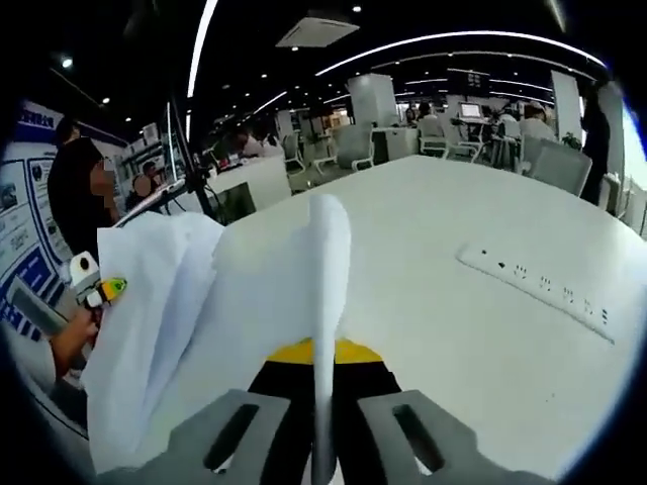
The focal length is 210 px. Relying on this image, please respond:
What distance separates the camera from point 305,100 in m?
4.869

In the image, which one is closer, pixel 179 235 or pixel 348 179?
pixel 179 235

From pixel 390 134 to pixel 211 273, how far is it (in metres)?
3.445

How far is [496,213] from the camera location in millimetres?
301

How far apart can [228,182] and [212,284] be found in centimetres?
163.1

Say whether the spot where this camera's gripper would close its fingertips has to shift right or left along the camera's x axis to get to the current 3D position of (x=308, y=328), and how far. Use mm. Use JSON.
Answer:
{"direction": "left", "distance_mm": 26}

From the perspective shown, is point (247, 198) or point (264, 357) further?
point (247, 198)

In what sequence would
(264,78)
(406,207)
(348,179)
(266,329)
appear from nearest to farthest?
(266,329)
(406,207)
(348,179)
(264,78)

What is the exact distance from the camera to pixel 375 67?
14.215 ft

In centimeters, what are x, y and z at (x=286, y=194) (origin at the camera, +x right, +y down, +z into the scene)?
(-36.5, -49.8, 201.9)

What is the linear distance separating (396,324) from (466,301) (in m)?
0.080

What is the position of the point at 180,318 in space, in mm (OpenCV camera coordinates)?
(-167, 86, 196)

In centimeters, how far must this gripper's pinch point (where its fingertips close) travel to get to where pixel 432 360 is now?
8.7

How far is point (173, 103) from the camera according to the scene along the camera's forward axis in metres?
0.446

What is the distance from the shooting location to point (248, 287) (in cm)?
27.1

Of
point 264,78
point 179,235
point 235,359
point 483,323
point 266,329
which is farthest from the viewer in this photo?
point 264,78

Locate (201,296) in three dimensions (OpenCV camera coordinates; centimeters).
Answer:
(-15.1, 6.3, 22.7)

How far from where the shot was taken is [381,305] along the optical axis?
204mm

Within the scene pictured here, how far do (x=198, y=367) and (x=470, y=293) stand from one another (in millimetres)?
297

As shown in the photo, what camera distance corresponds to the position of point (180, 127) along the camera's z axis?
20.64 inches

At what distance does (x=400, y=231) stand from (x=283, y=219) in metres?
0.246

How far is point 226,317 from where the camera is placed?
0.745 feet

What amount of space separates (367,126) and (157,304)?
2.262 meters

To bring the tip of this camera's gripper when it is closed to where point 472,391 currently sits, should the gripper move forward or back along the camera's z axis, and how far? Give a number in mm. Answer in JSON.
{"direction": "back", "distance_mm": 25}

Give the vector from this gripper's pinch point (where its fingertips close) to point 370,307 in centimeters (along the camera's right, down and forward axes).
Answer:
(3.6, 0.8, 7.8)

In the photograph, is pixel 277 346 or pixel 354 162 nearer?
pixel 277 346

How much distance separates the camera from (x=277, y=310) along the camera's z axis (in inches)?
8.93
